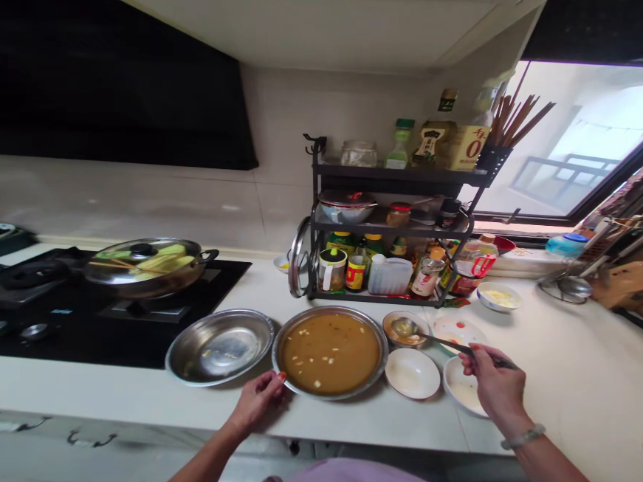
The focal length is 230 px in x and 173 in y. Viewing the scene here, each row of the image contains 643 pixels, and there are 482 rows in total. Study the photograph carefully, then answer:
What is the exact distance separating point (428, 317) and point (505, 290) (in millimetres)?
304

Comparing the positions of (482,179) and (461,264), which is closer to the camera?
(482,179)

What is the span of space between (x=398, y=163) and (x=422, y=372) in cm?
63.3

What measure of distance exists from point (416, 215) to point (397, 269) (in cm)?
22.2

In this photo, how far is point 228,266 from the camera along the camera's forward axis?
0.852m

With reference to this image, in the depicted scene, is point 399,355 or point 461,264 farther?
point 461,264

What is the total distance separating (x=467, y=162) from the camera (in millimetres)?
479

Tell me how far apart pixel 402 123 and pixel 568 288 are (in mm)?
830

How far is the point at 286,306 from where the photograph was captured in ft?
2.305

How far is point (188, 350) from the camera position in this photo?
1.821 feet

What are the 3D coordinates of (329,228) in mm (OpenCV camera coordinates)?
(26, -48, 631)

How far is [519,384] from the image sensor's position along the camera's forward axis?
30.1cm

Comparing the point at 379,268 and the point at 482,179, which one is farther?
the point at 379,268

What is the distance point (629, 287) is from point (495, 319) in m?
0.439

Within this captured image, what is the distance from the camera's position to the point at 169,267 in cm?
73.6

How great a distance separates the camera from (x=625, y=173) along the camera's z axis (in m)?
0.736

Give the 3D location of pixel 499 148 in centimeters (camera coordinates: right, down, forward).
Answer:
(40.7, -28.0, 46.6)

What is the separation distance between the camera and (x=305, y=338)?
561 millimetres

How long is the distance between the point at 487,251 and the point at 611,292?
45.0 cm

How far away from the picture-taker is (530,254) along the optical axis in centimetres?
80.7

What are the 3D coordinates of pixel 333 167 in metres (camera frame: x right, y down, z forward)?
(0.036, -0.257, 0.596)
